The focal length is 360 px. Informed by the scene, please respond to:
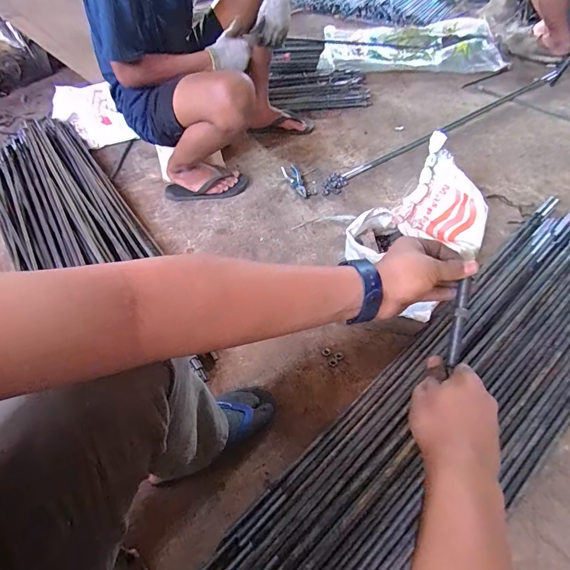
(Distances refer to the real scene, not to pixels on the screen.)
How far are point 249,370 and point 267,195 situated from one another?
60.6 centimetres

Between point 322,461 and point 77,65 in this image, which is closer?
point 322,461

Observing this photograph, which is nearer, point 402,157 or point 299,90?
point 402,157

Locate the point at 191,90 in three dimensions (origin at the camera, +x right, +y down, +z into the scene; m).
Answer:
(-0.217, -0.452, 0.844)

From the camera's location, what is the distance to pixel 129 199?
1.26 metres

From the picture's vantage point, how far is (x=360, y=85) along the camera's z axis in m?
1.55

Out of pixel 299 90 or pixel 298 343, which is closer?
pixel 298 343

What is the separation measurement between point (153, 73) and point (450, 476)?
1126 mm

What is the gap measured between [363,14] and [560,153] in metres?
1.53

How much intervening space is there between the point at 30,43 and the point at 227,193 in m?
1.39

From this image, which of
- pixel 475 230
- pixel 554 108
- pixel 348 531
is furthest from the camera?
pixel 554 108

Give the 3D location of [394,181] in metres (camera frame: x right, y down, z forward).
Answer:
(0.362, -0.342, 1.198)

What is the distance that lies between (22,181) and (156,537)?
4.102 ft

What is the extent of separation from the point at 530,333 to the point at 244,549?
72.9cm

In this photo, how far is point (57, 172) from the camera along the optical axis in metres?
1.33

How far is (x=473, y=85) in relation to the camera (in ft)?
5.18

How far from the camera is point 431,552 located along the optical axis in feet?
0.70

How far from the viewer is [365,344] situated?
83.6cm

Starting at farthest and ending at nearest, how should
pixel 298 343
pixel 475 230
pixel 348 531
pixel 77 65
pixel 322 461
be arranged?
1. pixel 77 65
2. pixel 475 230
3. pixel 298 343
4. pixel 322 461
5. pixel 348 531

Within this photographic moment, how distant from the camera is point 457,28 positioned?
182.5 centimetres

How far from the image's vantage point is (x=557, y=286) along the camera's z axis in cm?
89.1

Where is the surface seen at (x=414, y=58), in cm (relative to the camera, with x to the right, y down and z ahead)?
(60.5, -106.2, 170.5)

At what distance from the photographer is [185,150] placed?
1.00 metres
